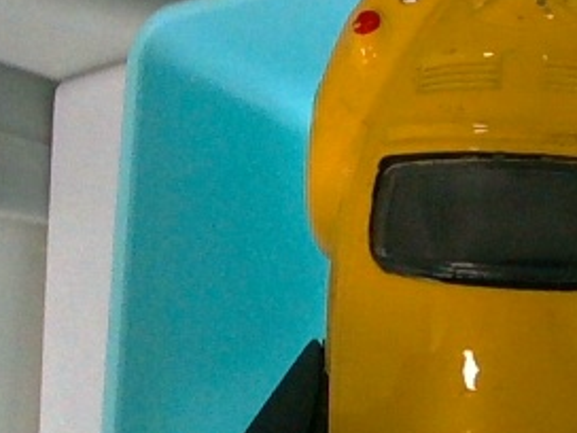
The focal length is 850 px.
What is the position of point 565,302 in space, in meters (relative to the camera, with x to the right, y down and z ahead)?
(0.024, 0.007, 0.070)

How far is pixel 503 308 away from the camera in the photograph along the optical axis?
0.234 feet

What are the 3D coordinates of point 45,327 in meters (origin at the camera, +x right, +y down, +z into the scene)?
(-0.103, 0.048, 0.387)

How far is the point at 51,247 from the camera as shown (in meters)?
0.392

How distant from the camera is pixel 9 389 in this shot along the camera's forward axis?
1.252ft

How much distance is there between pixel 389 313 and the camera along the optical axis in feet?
0.247

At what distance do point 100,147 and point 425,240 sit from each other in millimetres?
323

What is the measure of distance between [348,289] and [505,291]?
1.5cm

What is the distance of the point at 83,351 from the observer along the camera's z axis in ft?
1.226

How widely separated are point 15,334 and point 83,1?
0.154 m

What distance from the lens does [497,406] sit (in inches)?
2.83

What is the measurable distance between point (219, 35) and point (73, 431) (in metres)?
0.210

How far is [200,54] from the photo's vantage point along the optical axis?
9.26 inches

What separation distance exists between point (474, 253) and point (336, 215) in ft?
0.058

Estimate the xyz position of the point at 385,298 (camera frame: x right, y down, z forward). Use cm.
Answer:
(0.9, 0.7, 7.6)

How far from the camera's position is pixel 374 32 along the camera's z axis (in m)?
0.088

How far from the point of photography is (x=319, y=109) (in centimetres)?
9.1

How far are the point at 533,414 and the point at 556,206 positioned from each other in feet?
0.059
